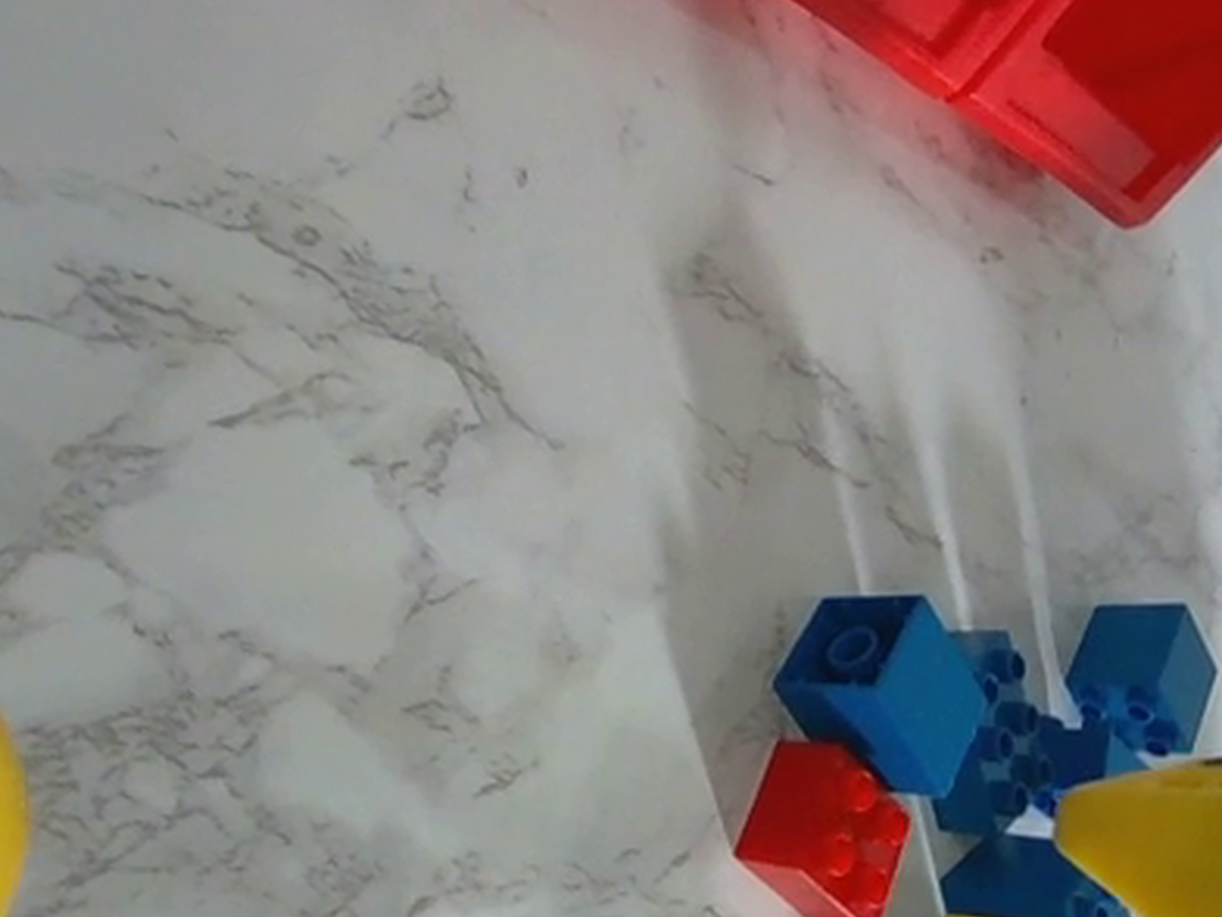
- To move the blue lego at (x=877, y=678) toward the middle of the image, do I slide it right or left? Format: JSON
- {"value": "left"}
- Viewing this photo on a small screen that starts at the top and scrolls down, which of the blue brick at (x=1008, y=878) or the blue lego at (x=877, y=678) comes into view first? Format: JSON
- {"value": "the blue lego"}
- A curtain is raised over the photo from its bottom edge. Which of the blue brick at (x=1008, y=878) or the blue lego at (x=877, y=678) gets covered first? Format: JSON
- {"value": "the blue brick"}
- Relative to the blue lego at (x=877, y=678), is the camera's pointing error a rightward one? Format: JSON
- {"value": "no"}
